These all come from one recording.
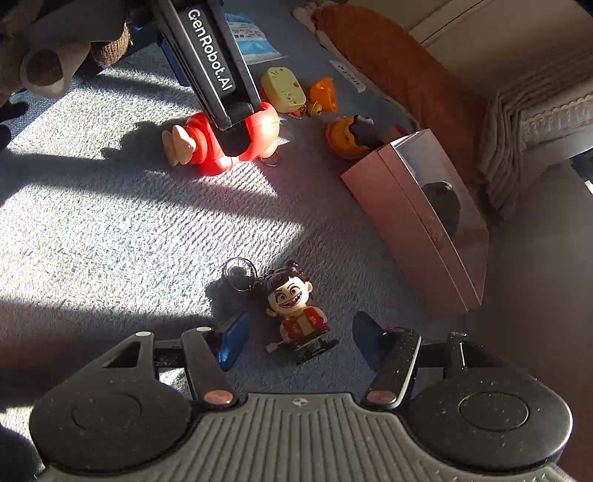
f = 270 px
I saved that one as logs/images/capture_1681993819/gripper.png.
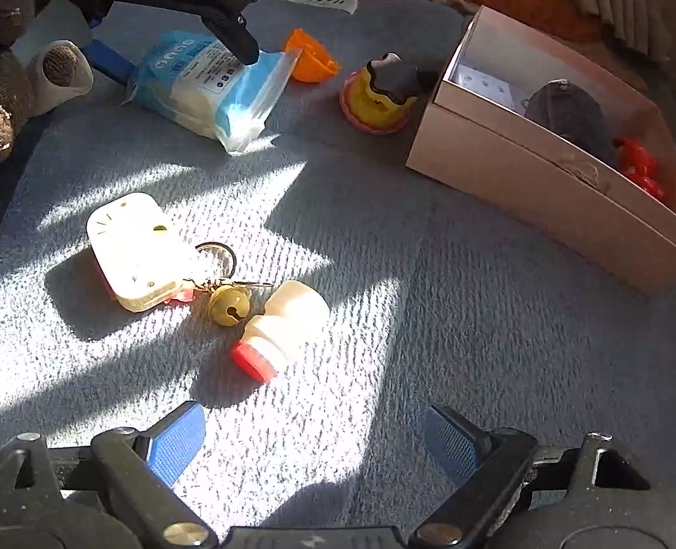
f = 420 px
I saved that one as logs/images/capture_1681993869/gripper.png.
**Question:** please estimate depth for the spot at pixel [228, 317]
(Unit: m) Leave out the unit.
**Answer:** 0.184

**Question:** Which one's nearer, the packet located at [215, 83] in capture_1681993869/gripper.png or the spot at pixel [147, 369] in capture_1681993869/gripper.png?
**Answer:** spot at pixel [147, 369] in capture_1681993869/gripper.png

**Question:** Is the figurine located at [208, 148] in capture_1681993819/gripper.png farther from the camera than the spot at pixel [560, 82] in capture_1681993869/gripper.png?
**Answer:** No.

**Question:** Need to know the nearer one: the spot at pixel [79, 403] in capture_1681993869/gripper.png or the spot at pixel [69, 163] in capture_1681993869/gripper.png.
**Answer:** spot at pixel [79, 403] in capture_1681993869/gripper.png

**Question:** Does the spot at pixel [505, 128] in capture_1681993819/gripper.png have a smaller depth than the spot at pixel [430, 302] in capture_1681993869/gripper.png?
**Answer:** No.

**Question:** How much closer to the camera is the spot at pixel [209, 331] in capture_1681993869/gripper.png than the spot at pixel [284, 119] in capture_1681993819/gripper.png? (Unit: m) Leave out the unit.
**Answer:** 0.083

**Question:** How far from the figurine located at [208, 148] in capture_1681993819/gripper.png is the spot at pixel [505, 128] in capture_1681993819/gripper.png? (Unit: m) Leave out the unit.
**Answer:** 0.692

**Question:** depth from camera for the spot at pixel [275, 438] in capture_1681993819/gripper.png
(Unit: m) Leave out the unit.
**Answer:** 0.044

